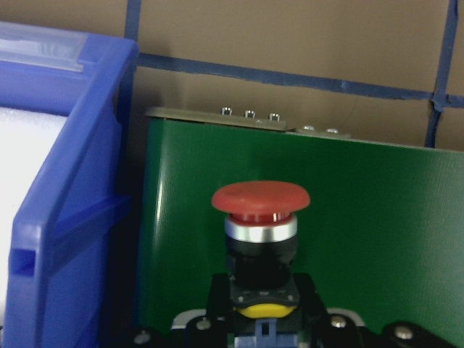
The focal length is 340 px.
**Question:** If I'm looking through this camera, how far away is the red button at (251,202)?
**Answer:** 13.7 cm from the camera.

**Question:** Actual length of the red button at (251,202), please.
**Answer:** Around 4.1 cm long.

